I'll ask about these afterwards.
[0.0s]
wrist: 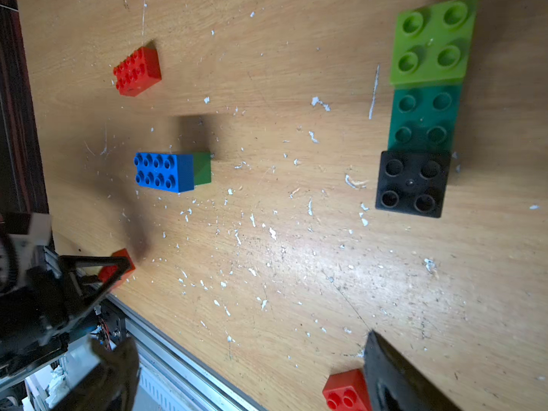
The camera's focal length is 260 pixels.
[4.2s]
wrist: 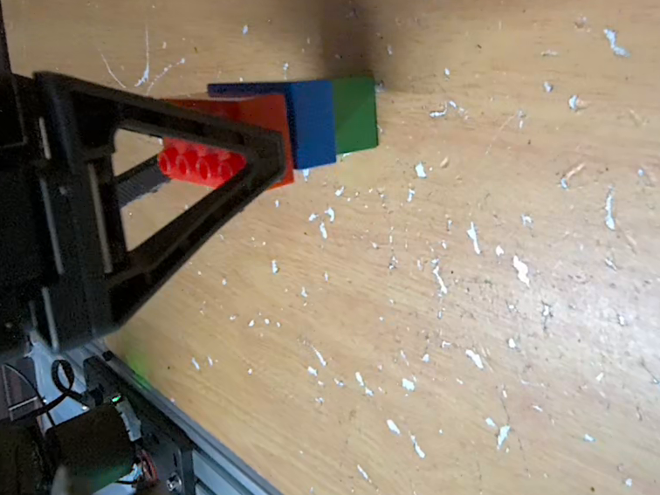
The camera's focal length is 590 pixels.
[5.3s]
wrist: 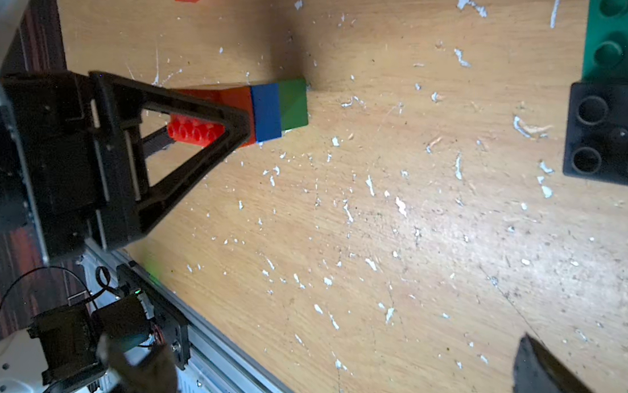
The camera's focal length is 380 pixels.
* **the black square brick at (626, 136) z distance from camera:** 11.5 centimetres
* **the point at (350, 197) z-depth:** 25.9 centimetres
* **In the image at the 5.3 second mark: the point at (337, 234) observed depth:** 27.8 centimetres
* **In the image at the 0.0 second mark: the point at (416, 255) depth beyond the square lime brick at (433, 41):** 5.5 centimetres
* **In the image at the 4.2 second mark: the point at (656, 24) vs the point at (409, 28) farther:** The point at (409, 28)
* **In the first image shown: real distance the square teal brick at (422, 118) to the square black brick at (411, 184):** 3.7 centimetres
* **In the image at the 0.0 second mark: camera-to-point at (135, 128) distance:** 32.6 centimetres
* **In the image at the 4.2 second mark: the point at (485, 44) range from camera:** 21.1 centimetres
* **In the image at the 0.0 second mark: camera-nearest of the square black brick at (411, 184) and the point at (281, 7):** The square black brick at (411, 184)
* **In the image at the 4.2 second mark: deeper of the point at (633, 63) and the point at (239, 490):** The point at (239, 490)
